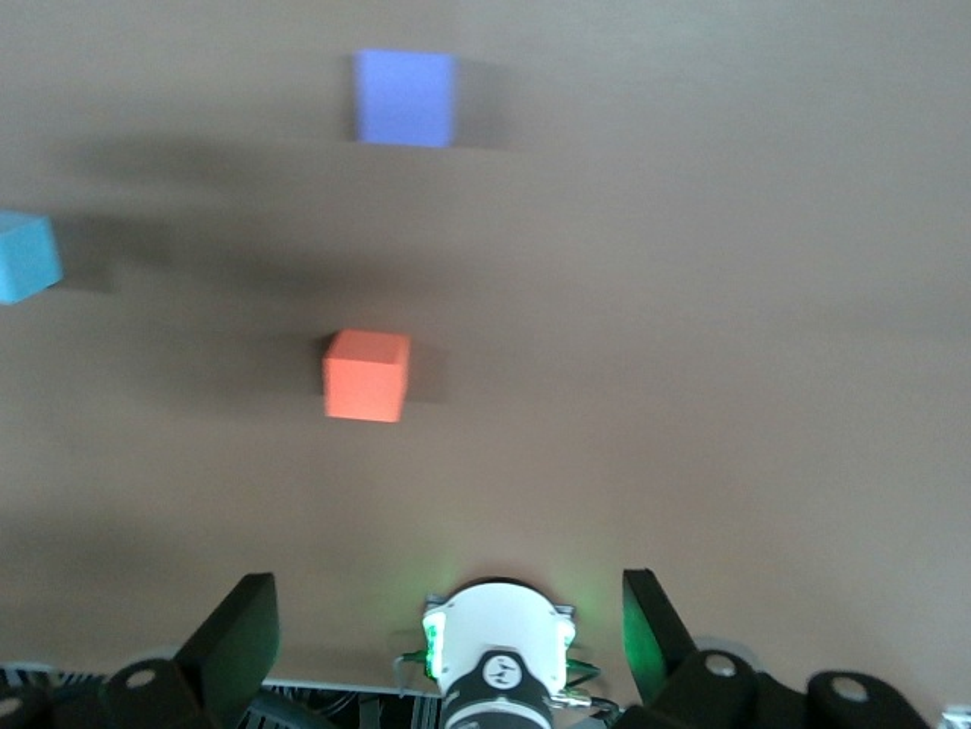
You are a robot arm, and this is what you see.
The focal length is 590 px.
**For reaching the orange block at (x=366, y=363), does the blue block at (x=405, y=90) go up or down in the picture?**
down

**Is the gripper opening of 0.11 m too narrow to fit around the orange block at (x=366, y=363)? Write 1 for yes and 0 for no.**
0

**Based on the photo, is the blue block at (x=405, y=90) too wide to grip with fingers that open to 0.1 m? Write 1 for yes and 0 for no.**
0

